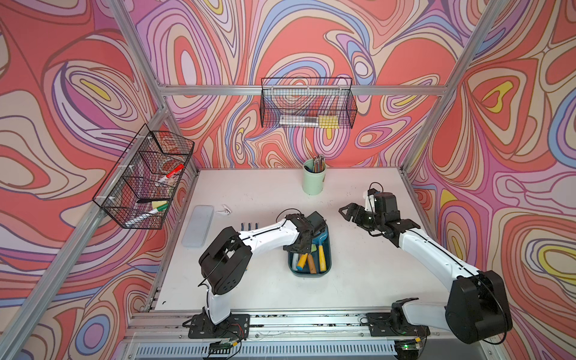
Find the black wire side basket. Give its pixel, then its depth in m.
(136, 194), 0.748 m
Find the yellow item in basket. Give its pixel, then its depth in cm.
(330, 121), 93.6 cm
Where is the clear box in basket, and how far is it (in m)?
(307, 120), 0.835 m
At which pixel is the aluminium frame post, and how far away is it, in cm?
(429, 128), 104.6 cm
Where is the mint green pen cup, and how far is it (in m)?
(314, 170), 1.063 m
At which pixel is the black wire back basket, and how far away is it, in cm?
(305, 102), 99.0 cm
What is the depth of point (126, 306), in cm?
74.9
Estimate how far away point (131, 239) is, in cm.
78.5
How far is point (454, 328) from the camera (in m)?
0.449
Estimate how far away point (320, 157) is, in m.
1.022
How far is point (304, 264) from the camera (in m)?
0.832
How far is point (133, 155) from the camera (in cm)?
74.3
